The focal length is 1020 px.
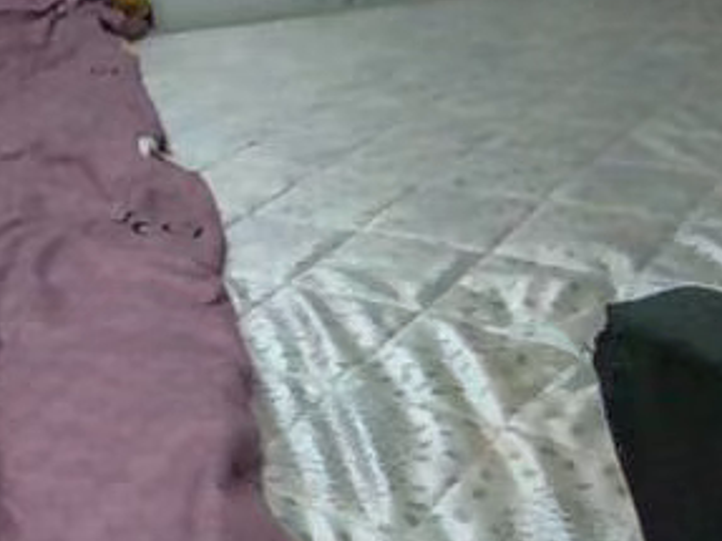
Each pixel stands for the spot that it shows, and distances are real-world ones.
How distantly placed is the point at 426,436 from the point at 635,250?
0.828 feet

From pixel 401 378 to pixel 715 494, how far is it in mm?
485

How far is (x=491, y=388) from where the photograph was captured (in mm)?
563

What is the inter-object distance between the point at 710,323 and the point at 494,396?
18.28 inches

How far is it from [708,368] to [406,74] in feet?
3.397

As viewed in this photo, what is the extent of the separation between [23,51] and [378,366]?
2.498 ft

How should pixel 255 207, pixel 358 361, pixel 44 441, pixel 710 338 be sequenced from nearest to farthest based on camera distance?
pixel 710 338, pixel 44 441, pixel 358 361, pixel 255 207

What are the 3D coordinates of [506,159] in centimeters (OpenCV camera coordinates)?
(11.5, -9.0, 86.5)

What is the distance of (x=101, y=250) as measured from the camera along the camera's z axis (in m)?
0.686

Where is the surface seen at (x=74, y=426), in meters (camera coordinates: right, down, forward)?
(-0.141, 0.077, 0.494)

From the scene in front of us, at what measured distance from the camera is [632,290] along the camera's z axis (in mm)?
656

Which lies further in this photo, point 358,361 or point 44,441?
point 358,361

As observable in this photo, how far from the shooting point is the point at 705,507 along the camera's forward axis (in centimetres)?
9.0

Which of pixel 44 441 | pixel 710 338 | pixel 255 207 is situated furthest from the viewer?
pixel 255 207

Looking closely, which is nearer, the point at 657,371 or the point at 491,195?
the point at 657,371

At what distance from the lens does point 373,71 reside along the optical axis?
112.1 centimetres

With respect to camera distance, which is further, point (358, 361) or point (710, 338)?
point (358, 361)

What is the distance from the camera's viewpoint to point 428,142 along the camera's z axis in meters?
0.911

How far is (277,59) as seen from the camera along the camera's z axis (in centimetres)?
120.0

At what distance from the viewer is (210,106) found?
3.410 ft

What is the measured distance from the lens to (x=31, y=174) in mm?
825

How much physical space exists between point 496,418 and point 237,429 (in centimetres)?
13.6

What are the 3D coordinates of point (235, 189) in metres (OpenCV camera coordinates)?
(-0.103, -0.065, 0.834)
